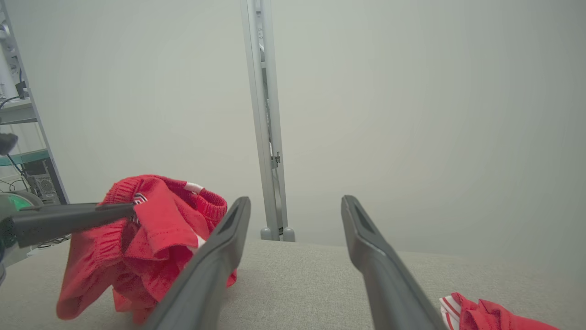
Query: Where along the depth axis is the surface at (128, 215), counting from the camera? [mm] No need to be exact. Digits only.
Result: 199
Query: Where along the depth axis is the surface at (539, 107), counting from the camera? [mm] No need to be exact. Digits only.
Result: 493
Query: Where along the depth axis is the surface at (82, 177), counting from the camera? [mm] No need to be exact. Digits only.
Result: 844
